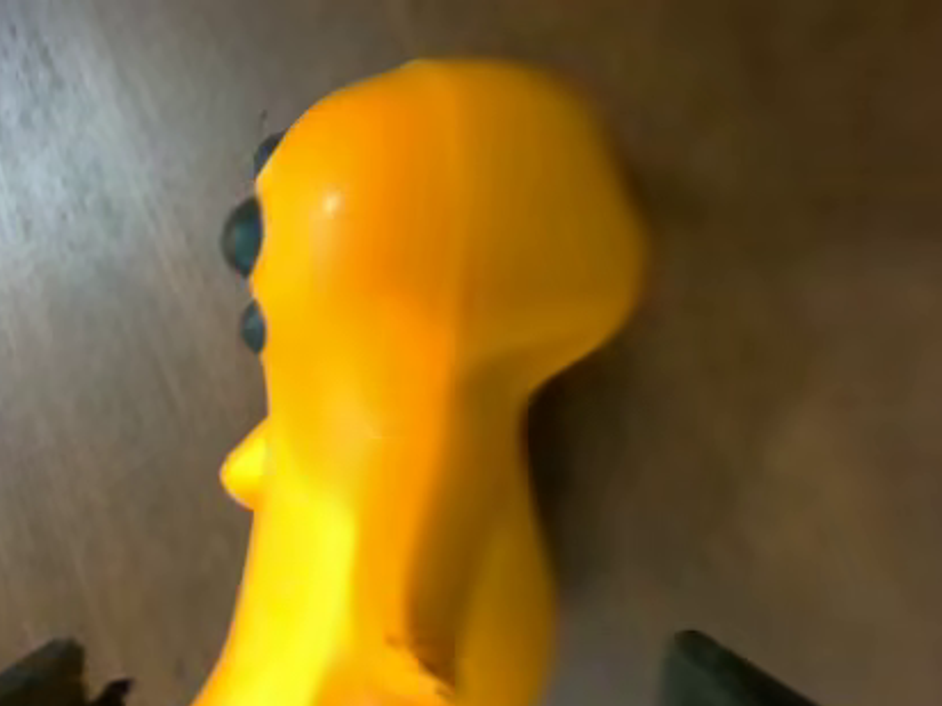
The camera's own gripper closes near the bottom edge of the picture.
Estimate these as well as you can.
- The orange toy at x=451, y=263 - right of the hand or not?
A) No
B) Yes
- B) Yes
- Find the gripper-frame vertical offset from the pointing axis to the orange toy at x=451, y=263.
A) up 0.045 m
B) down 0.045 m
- A) up 0.045 m
